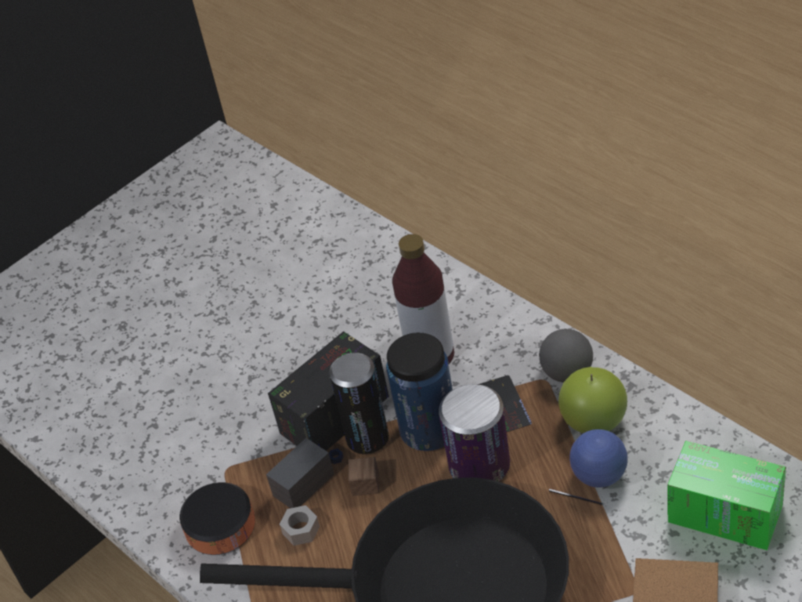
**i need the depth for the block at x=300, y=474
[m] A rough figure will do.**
1.8 m

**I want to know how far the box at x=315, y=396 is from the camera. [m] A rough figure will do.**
1.8 m

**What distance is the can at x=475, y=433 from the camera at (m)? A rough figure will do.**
1.7 m

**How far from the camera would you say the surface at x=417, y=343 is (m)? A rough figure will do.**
1.7 m

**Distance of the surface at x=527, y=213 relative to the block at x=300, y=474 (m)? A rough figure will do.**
1.3 m

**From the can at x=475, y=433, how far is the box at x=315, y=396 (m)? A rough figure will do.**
0.2 m

